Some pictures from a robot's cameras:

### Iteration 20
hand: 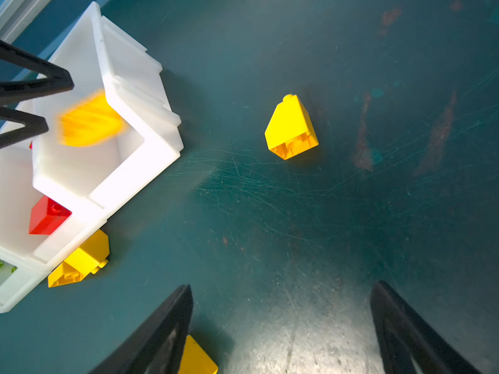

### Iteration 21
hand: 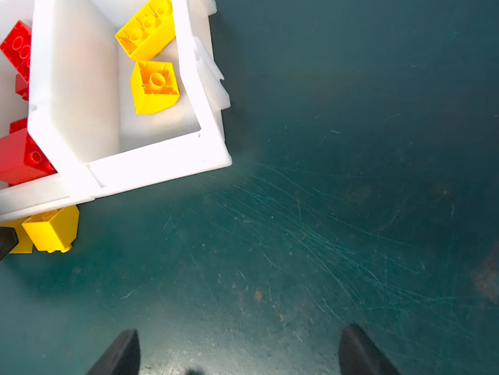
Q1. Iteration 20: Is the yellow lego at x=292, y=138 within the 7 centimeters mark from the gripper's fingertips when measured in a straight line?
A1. No


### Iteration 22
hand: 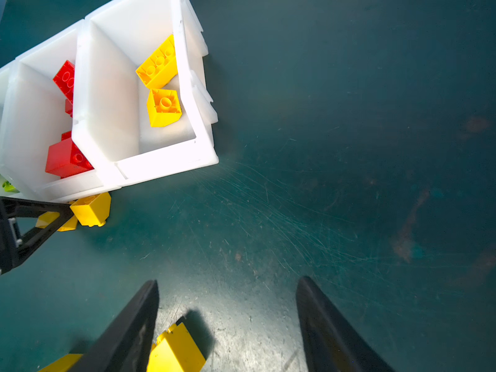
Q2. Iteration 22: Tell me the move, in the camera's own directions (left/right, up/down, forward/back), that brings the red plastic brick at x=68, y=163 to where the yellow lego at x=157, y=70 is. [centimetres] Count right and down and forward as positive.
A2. [+9.2, -10.9, +2.5]

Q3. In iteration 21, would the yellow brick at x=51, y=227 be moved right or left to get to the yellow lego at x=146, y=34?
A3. right

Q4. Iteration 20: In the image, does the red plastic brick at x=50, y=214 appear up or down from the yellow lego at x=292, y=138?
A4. down

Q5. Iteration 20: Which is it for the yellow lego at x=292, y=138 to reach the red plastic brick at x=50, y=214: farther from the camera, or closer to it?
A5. farther

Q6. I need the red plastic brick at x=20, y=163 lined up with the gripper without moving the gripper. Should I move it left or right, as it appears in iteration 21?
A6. right

